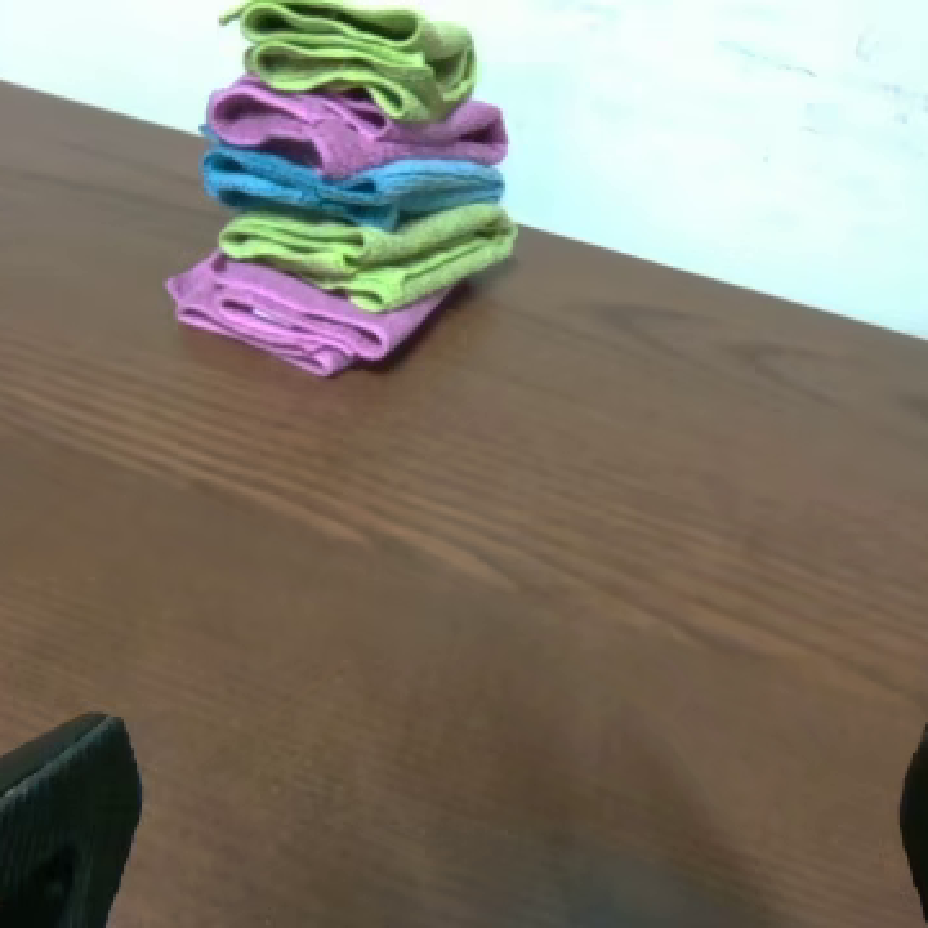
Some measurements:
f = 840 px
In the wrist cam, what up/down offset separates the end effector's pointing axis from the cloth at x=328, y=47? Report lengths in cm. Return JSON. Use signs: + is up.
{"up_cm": 7.6}
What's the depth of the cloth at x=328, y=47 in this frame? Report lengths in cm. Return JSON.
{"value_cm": 39.5}
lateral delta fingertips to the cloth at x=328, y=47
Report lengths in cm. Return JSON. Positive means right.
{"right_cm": -8.8}
